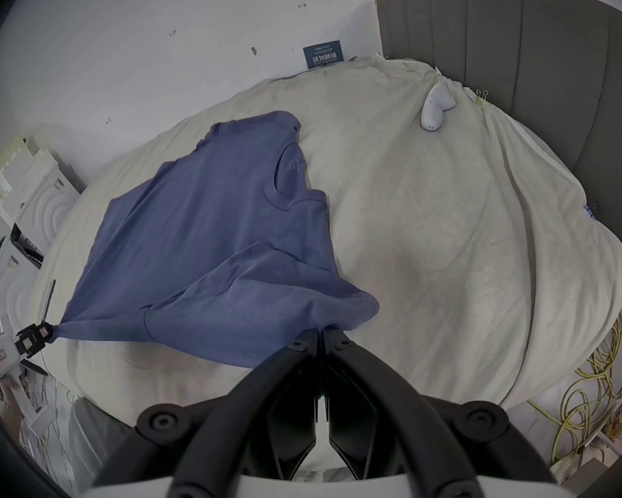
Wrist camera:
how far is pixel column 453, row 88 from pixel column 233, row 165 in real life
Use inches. 19 in
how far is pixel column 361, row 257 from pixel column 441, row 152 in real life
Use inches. 8 in
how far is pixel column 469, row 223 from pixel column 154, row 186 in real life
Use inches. 25 in
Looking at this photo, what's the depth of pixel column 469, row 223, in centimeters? 20 cm
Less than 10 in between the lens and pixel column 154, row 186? no
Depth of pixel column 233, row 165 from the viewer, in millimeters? 390 mm
